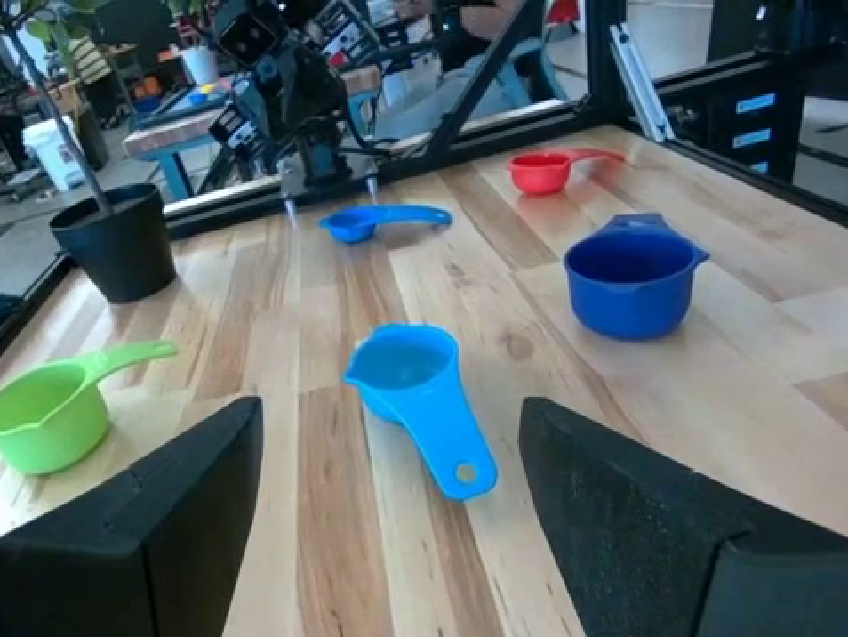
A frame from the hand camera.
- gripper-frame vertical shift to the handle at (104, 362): 11 centimeters down
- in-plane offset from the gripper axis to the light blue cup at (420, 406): 3 centimeters to the right and 9 centimeters down
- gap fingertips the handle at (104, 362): 35 centimeters
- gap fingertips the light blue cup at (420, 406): 20 centimeters
